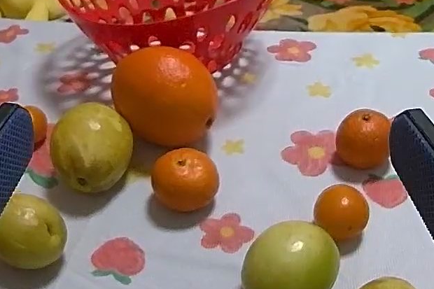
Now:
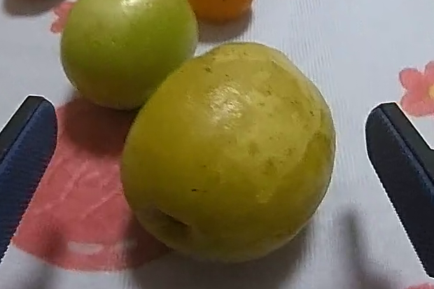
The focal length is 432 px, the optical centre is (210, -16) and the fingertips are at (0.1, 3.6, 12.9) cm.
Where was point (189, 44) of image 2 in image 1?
[335, 270]
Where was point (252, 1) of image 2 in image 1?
[366, 225]
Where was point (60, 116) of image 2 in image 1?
out of view
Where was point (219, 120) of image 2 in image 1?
out of view
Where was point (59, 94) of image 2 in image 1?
out of view
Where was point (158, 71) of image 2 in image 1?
out of view
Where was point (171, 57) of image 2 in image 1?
[326, 282]
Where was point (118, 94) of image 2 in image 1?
out of view
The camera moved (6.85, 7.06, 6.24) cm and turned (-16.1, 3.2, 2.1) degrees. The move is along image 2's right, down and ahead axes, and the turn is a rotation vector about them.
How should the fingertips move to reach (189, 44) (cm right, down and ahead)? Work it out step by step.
In image 1: (335, 270)
Lens distortion: too large to triangulate
Estimated depth ≈ 16.2 cm
Right of the camera = (x - centre x) * depth / focal length = (189 - 210) * 16.2 / 432 = -0.8 cm
Down from the camera = (y - centre y) * depth / focal length = (44 - (-16)) * 16.2 / 432 = 2.2 cm
Offset = (right, down, depth) - fingertips = (-0.8, 2.2, 16.2) - (0.1, 3.6, 12.9) = (-0.9, -1.4, 3.3) cm
If I closed now, would that point be between the fingertips? no
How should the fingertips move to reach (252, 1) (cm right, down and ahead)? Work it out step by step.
In image 1: (366, 225)
Lens distortion: too large to triangulate
Estimated depth ≈ 20.4 cm
Right of the camera = (x - centre x) * depth / focal length = (252 - 210) * 20.4 / 432 = 2.0 cm
Down from the camera = (y - centre y) * depth / focal length = (1 - (-16)) * 20.4 / 432 = 0.8 cm
Offset = (right, down, depth) - fingertips = (2.0, 0.8, 20.4) - (0.1, 3.6, 12.9) = (1.9, -2.8, 7.5) cm
If I closed now, would that point be between the fingertips? no
